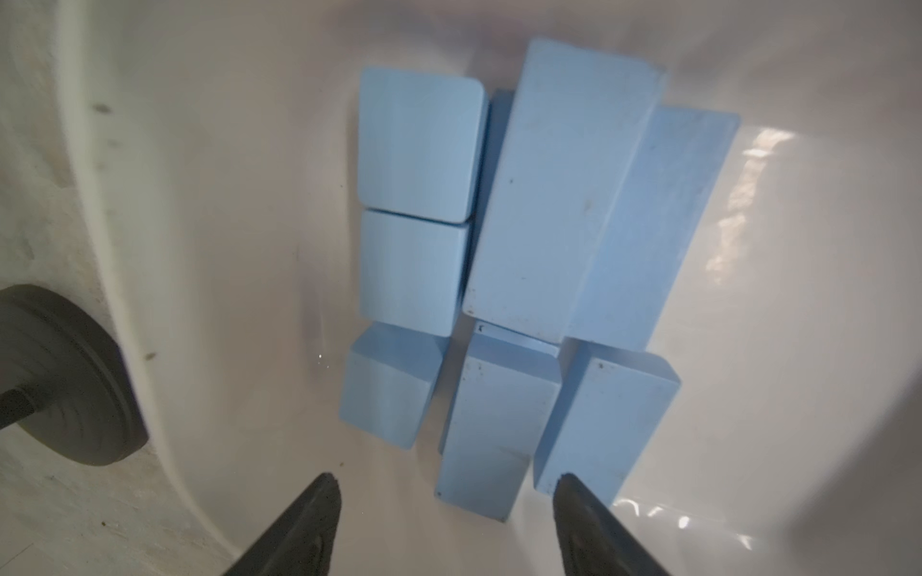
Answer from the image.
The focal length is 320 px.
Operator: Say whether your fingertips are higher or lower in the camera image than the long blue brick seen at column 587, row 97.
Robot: lower
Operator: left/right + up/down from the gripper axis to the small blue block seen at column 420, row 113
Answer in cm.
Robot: left by 0.6, then up by 9.1
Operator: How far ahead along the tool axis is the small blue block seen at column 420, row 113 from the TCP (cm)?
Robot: 2.3
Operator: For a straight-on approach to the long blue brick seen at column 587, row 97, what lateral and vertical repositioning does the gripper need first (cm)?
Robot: right by 2.9, then up by 9.4
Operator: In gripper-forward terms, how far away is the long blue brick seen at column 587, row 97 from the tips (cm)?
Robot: 1.6
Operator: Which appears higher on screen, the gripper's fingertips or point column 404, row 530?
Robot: the gripper's fingertips
